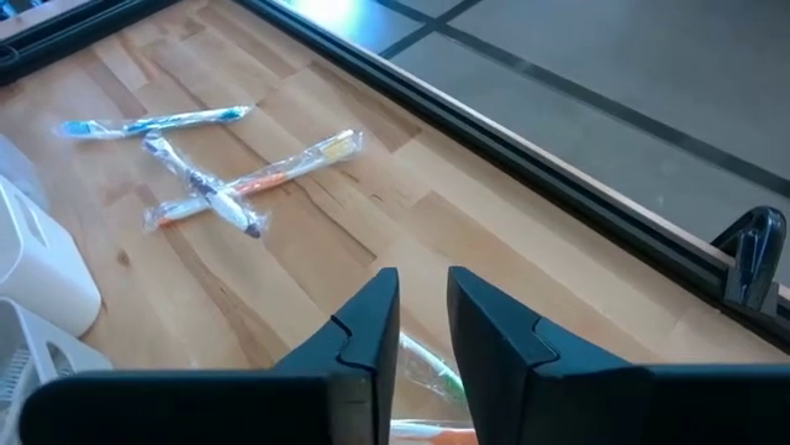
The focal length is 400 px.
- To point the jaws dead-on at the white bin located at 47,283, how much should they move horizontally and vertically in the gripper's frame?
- Left 0.234 metres / down 0.074 metres
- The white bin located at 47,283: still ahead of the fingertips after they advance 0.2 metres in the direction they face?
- No
